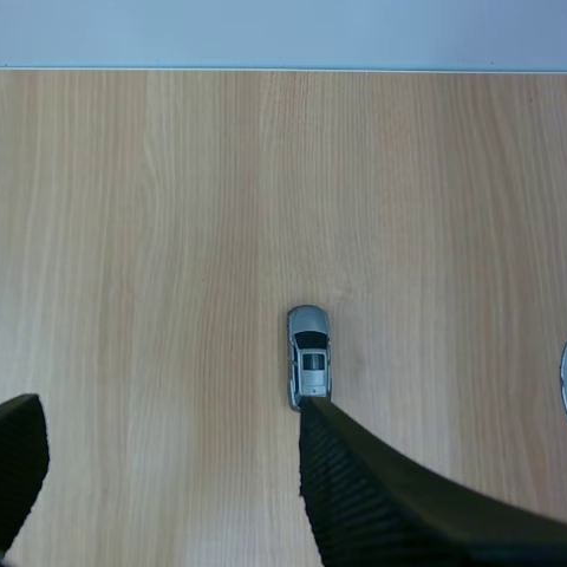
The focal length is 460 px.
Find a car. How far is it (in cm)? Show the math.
Pixel: (308, 337)
Edge pixels: (290, 358), (330, 357)
Apparent size = sqrt((330 - 290)^2 + (358 - 357)^2) = 40 px
True size: about 2.4 cm
Distance from the camera = focal length * true size / apparent size = 460 * 2.4 / 40 = 27.6 cm
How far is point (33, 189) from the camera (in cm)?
32.2
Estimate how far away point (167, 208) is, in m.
0.319
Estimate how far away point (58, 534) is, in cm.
28.9
